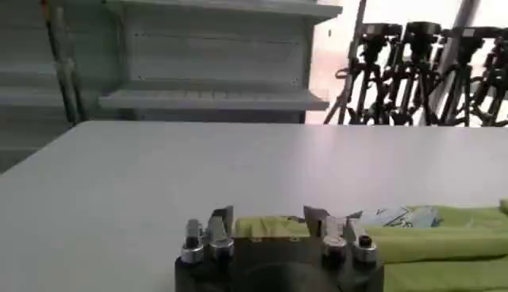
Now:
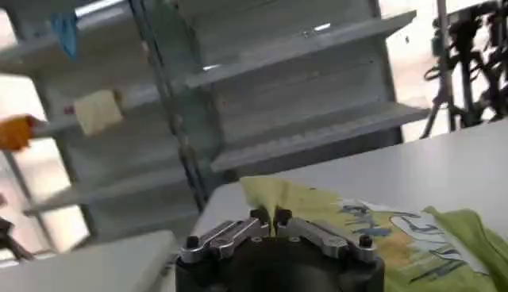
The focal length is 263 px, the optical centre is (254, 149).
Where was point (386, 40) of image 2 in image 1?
[315, 27]
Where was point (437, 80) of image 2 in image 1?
[344, 80]
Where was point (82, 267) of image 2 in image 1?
out of view
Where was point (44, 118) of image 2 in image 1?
out of view
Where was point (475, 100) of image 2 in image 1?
[365, 107]
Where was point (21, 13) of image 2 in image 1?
out of view
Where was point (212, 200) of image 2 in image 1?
[70, 132]
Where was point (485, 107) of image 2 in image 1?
[370, 115]
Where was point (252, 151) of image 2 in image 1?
[153, 96]
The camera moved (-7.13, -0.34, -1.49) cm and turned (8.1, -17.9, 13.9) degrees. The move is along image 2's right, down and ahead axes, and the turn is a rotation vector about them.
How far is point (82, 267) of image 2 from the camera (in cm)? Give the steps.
In image 1: out of view, so can't triangulate
Estimated depth: about 42.9 cm
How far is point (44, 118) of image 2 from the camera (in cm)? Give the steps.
In image 1: out of view, so can't triangulate
Estimated depth: about 155.0 cm
